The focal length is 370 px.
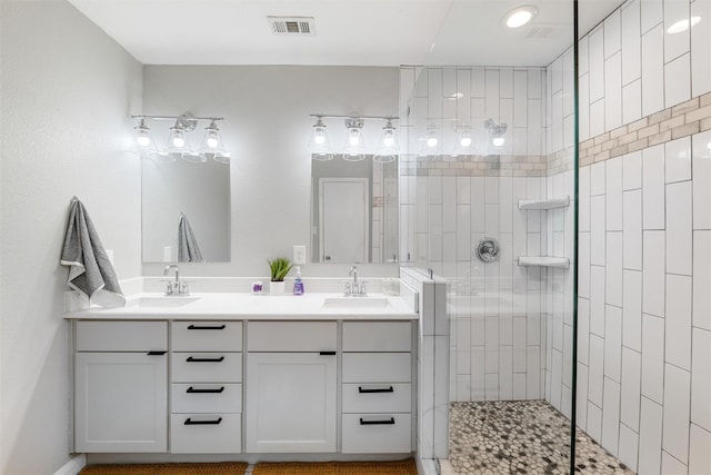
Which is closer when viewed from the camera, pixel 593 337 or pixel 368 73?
pixel 593 337

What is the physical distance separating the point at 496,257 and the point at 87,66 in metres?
2.21

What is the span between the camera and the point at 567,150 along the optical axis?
0.87 meters

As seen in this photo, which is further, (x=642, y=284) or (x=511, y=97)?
(x=642, y=284)

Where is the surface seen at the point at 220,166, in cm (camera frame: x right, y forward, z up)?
(-87, 238, 46)

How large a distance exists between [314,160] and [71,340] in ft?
5.30

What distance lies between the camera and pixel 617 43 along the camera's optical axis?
1646 mm

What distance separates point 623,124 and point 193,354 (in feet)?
7.41

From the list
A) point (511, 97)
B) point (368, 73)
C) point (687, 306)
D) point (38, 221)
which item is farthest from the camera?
point (368, 73)

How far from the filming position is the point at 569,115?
2.79ft

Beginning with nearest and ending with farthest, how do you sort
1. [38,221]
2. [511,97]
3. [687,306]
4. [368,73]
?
[511,97] → [687,306] → [38,221] → [368,73]

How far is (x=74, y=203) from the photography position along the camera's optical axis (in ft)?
5.97

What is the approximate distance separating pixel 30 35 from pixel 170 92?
2.72 ft

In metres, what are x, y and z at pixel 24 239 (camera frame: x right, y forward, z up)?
(-1.40, 1.57, -0.01)

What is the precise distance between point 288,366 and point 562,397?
126cm

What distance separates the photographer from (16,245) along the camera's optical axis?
1536mm

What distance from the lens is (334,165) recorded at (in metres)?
2.38

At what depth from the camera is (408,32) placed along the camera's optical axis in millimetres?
2023

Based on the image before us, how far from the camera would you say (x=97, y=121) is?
2.01 m

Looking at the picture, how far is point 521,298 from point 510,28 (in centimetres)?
77

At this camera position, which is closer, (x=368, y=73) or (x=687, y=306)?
(x=687, y=306)

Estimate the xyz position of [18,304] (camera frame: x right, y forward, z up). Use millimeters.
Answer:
(-1417, 1558, -280)

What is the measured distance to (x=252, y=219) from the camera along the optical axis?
2.40 m
